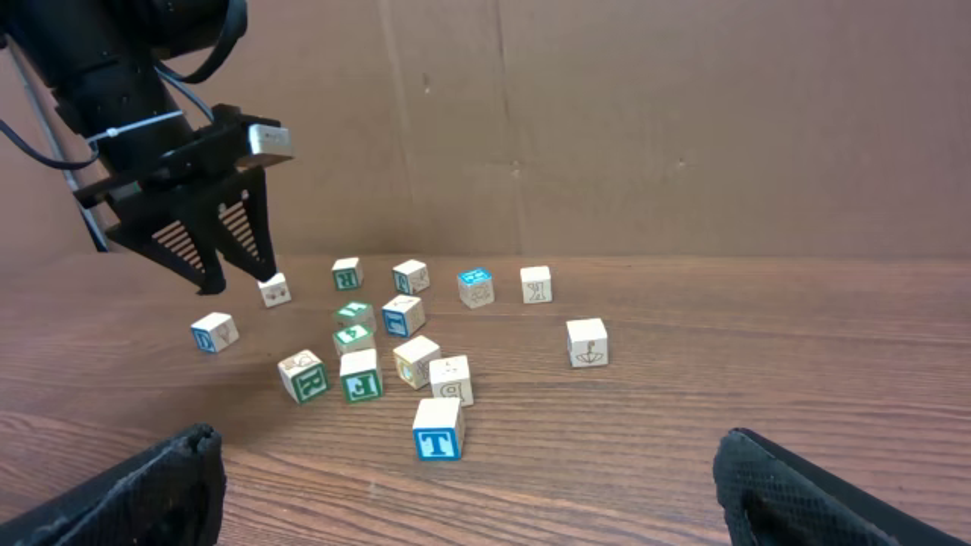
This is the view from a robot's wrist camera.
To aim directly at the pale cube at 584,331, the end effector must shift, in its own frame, down.
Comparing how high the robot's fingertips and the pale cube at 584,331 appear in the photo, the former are lower.
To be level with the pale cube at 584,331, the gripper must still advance 11.1 inches.
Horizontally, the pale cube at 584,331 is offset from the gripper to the right.
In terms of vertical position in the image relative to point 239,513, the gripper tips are further up.
